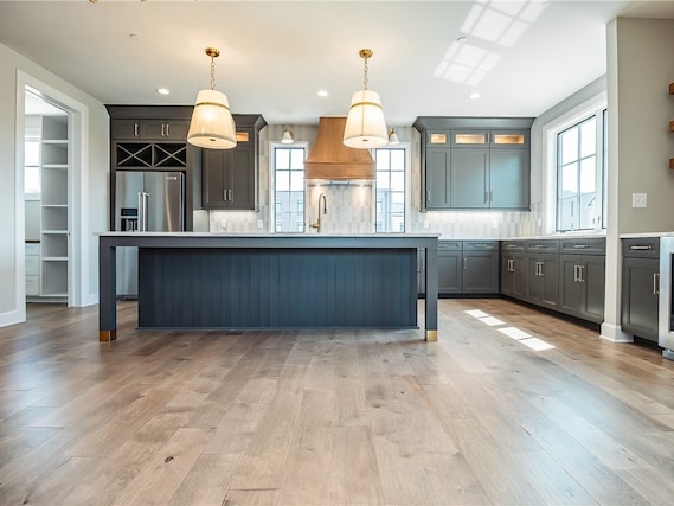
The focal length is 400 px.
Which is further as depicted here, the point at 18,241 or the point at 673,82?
the point at 18,241

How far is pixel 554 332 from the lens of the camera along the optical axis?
3563 millimetres

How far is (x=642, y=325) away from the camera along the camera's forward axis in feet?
9.59

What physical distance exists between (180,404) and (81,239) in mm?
4141

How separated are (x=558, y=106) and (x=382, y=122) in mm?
3339

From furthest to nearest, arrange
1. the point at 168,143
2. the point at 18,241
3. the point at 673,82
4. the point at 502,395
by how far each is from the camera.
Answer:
the point at 168,143
the point at 18,241
the point at 673,82
the point at 502,395

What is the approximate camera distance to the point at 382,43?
3.75m

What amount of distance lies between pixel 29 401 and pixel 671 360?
3.77m

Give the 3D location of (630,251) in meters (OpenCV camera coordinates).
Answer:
(2.27, -0.01, 3.04)

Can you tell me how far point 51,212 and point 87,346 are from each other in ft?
11.5

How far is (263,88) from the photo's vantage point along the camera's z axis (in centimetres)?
497

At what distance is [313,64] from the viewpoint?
424cm

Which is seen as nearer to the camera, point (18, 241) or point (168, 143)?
point (18, 241)

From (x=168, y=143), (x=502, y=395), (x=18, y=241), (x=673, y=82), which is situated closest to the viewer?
(x=502, y=395)

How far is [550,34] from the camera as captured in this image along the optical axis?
3.52m

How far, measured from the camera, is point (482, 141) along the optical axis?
615 cm

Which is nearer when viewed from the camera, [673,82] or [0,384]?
[0,384]

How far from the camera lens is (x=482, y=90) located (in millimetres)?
4894

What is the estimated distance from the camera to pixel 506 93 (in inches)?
195

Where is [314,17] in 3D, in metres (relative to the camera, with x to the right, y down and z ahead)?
(-0.18, -1.95, 3.34)

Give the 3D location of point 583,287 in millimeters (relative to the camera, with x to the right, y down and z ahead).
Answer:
(2335, 326, 3742)

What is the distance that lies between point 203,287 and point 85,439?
6.91 feet

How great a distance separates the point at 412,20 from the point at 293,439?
332cm
